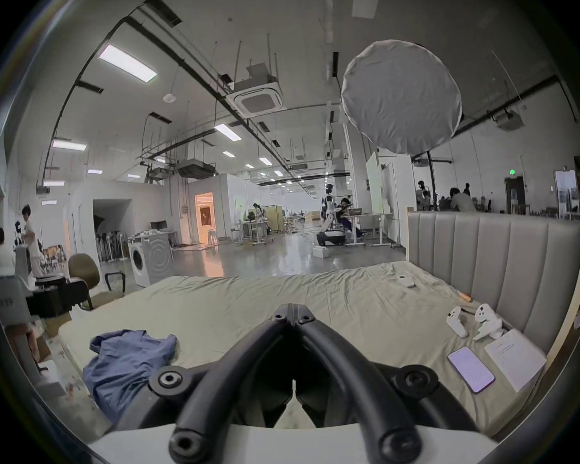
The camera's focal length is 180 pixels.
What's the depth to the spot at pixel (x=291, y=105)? 570 cm.
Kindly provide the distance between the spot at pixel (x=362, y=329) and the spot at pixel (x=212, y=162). 867 cm.
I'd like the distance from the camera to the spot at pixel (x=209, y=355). 45 cm.
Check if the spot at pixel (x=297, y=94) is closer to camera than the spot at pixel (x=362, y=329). No.
